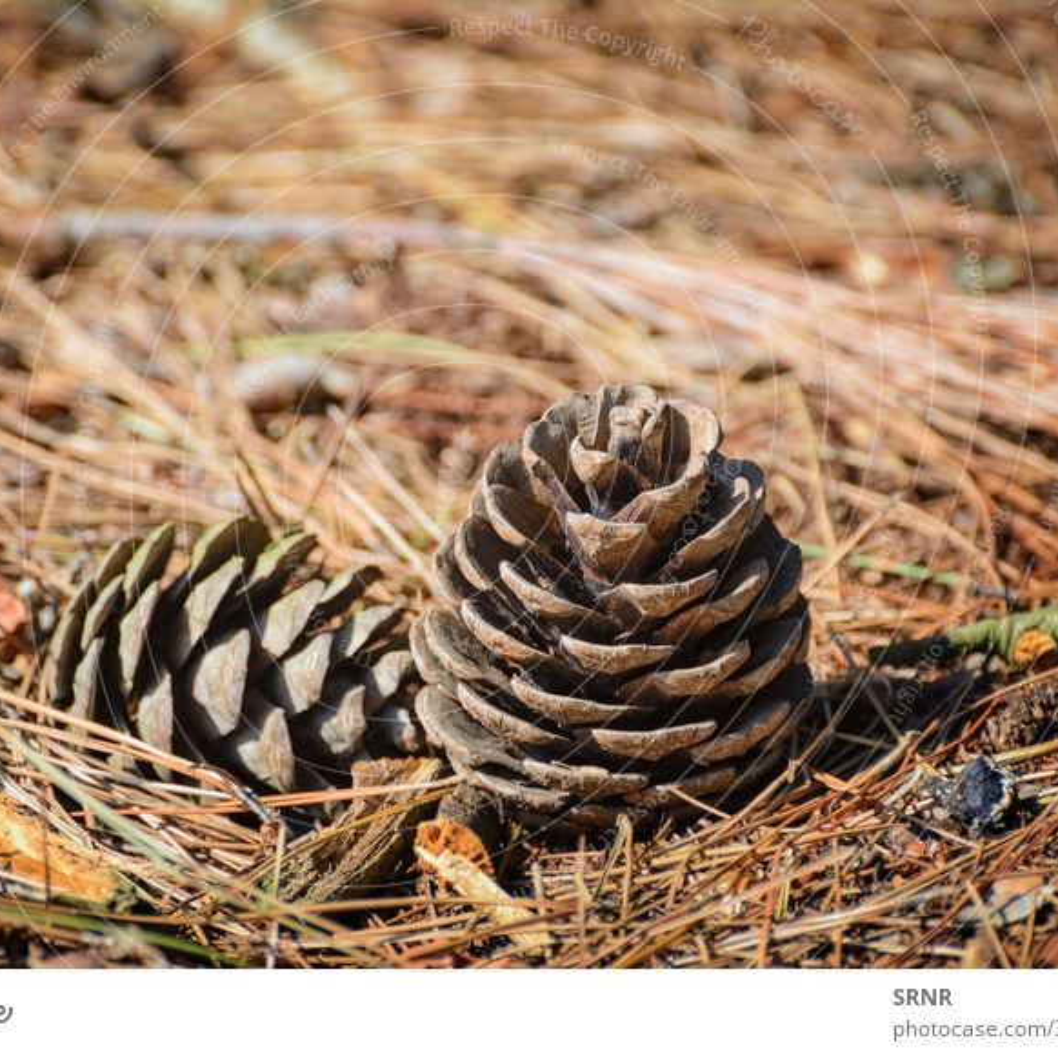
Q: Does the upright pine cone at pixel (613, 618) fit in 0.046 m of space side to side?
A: no
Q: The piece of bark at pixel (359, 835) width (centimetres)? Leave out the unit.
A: 1.3
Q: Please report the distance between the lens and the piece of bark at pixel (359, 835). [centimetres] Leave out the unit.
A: 33.3
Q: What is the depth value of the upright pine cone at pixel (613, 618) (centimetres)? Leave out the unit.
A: 32.3
